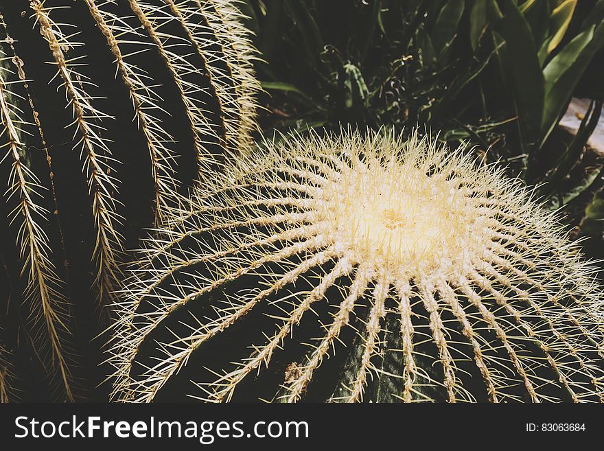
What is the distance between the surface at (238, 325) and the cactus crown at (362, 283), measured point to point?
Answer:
The distance of the surface at (238, 325) from the cactus crown at (362, 283) is about 11 centimeters.
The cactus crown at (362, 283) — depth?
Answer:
From the look of it, the cactus crown at (362, 283) is 72 centimeters from the camera.
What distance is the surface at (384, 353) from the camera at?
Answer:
From the lens, the surface at (384, 353) is about 71 centimeters away.
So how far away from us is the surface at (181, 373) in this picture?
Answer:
The scene depth at the surface at (181, 373) is 74 centimeters.
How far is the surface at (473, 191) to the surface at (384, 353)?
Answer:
The 3D distance between the surface at (473, 191) and the surface at (384, 353) comes to 19 centimeters.
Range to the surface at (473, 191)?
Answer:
The range from the camera to the surface at (473, 191) is 81 centimeters.
